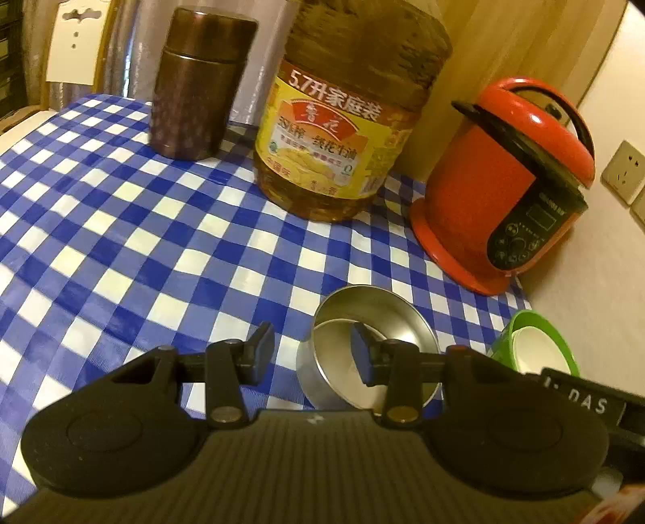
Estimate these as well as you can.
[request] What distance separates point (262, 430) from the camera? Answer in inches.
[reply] roughly 2.2 inches
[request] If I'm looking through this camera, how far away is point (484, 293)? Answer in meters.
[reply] roughly 0.371 meters
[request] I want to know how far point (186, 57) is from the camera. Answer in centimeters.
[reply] roughly 26.6 centimeters
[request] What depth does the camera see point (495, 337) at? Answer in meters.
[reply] roughly 0.332 meters
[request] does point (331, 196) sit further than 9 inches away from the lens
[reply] yes
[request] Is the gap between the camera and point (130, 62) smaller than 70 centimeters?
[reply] no
